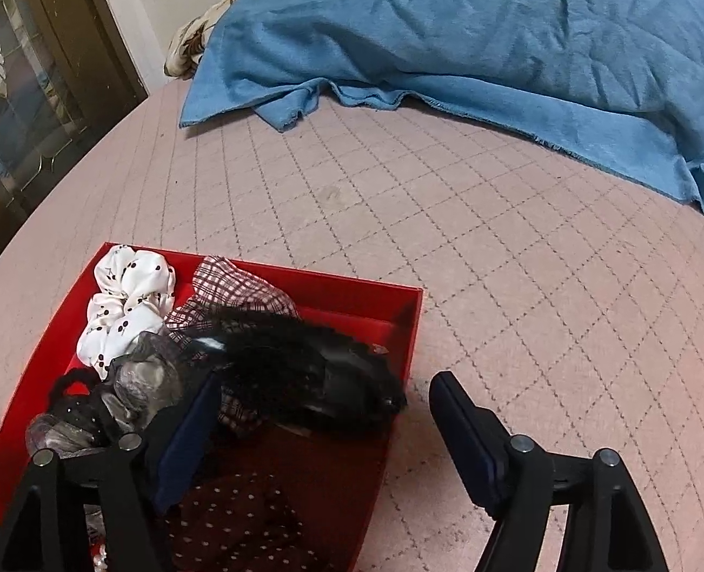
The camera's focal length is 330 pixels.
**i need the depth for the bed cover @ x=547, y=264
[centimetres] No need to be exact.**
About 19 cm from the camera.

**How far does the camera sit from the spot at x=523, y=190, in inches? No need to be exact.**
I'd say 9 in.

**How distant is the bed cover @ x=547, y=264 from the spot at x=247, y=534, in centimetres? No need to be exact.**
About 22 cm, straight-line.

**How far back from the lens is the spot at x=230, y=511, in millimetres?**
Roughly 96 mm.

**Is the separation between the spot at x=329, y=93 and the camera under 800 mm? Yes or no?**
yes

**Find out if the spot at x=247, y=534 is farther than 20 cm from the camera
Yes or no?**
no

